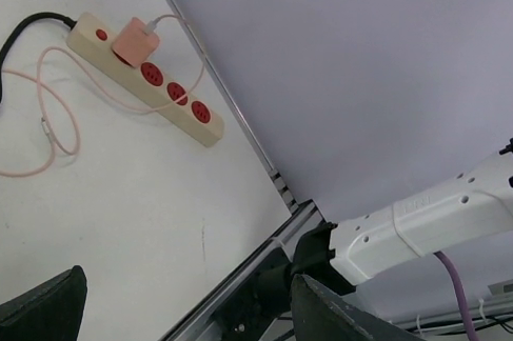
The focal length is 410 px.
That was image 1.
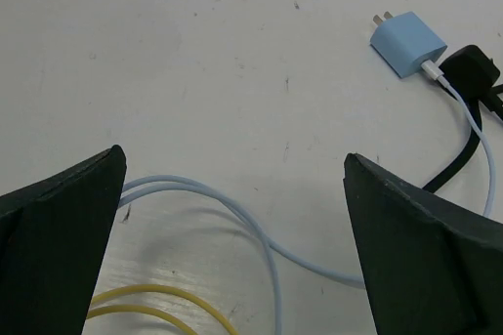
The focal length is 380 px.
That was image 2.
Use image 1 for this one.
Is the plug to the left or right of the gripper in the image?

left

